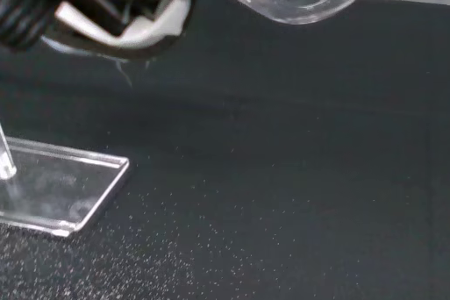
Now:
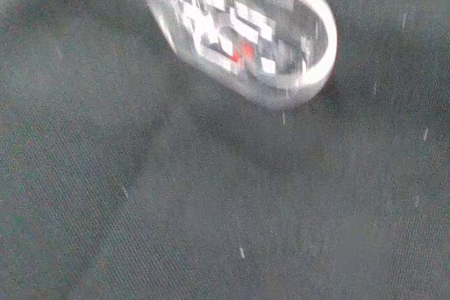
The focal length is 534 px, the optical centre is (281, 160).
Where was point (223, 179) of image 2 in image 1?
out of view
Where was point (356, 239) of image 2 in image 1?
out of view
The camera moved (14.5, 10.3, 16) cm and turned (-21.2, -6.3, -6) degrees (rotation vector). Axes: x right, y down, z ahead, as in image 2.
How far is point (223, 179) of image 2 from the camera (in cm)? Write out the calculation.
In image 1: out of view, so can't triangulate
Estimated depth ≈ 18.7 cm
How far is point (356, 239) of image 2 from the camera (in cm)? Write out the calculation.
In image 1: out of view, so can't triangulate
Estimated depth ≈ 17.6 cm
